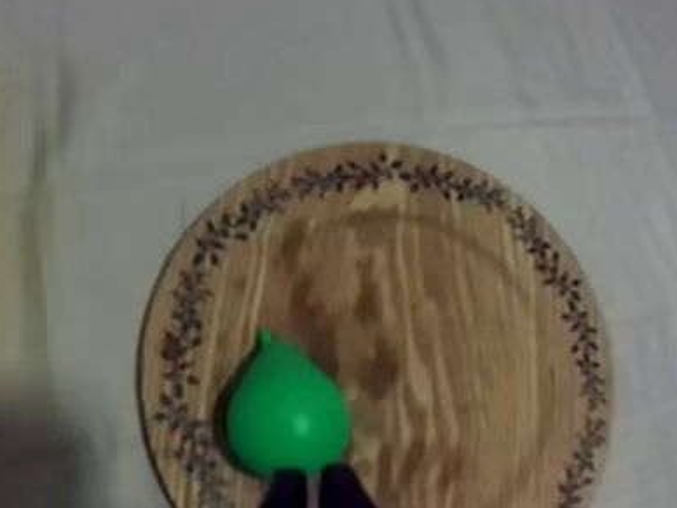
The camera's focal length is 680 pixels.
> What is the true 3D distance from pixel <294, 407> to pixel <622, 233>? A rough figure will do. Reply in plain English.
Just about 32 centimetres.
> Quick one: depth of pixel <513, 238>? A rough figure will do. Reply in plain English.
That's 49 centimetres.
> What distance separates pixel <578, 374> from the camera? A rough figure will do. Reply in plain English.
The camera is 46 centimetres from pixel <578, 374>.
> Say whether pixel <622, 233> sits closer to the lens than pixel <278, 264> does. True or false?
False.
> which one closer to camera, pixel <152, 453> or pixel <627, 9>? Reply in plain English.
It's pixel <152, 453>.
> Can you tell how far pixel <294, 407> is from the camera? A rough figure will do. Reply in plain English.
Close to 37 centimetres.
